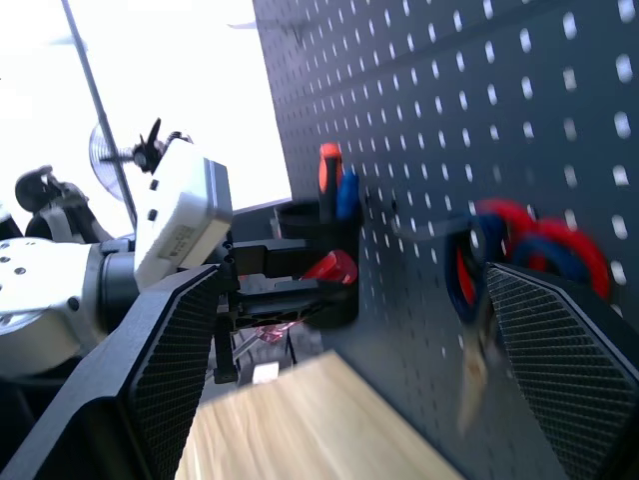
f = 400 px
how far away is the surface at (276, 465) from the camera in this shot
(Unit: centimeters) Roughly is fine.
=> about 45 centimeters
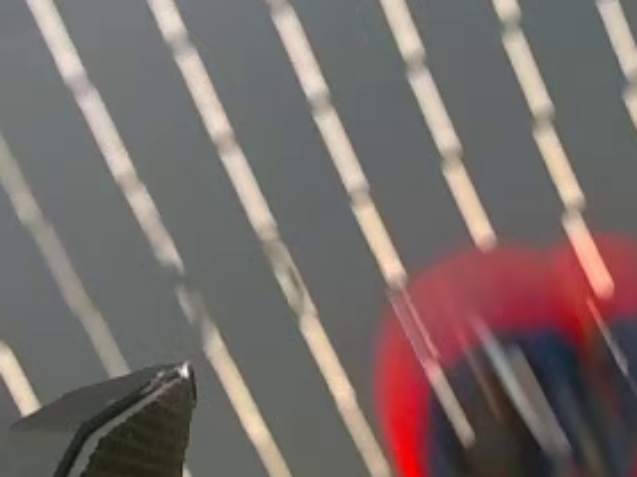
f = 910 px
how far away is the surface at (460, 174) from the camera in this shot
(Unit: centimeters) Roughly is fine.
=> about 20 centimeters
